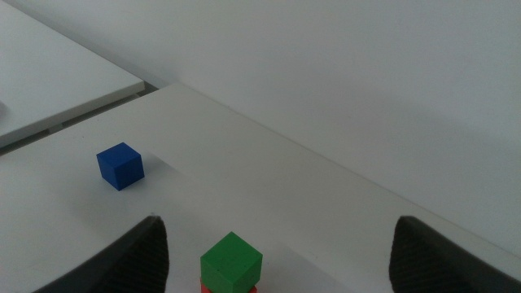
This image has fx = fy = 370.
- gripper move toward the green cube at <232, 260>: 39 millimeters to the left, 187 millimeters down, 235 millimeters forward.
